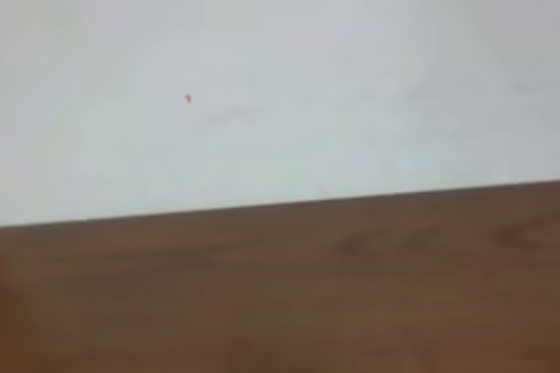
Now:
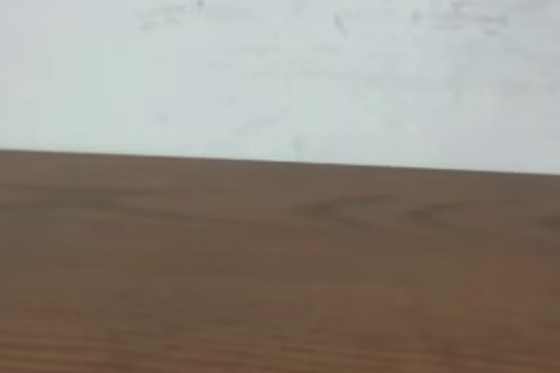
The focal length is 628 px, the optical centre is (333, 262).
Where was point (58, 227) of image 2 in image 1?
[173, 287]
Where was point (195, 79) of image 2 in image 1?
[237, 155]
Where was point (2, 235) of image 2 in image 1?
[140, 298]
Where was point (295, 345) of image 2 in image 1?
[340, 360]
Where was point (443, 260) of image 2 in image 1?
[425, 279]
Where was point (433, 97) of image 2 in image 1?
[409, 144]
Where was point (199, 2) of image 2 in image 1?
[233, 108]
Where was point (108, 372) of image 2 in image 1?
out of view
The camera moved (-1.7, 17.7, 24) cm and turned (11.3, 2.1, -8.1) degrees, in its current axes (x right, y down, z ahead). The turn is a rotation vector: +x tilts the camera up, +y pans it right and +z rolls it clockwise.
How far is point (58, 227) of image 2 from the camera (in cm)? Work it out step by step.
Same point in image 1: (173, 287)
Lens distortion: small
Corrected for the turn = (173, 287) rotated by (-11.3, -2.1, 8.1) degrees = (133, 389)
Shift in y = 389 - 227 = 162 px
Pixels from centre = 389 - 262 = 127 px
Depth = (focal length · move down - pixels from centre · move ahead) / shift = (628 · 17.7 - 127 · 24) / 162 = (11115.6 - 3048) / 162 = 8067.6 / 162 = 49.8 cm
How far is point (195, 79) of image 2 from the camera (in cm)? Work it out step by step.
Same point in image 1: (237, 155)
Lens distortion: small
Corrected for the turn = (237, 155) rotated by (-11.3, -2.1, 8.1) degrees = (222, 265)
Shift in y = 265 - 79 = 186 px
Pixels from centre = 265 - 262 = 3 px
Depth = (focal length · move down - pixels from centre · move ahead) / shift = (628 · 17.7 - 3 · 24) / 186 = (11115.6 - 72) / 186 = 11043.6 / 186 = 59.4 cm
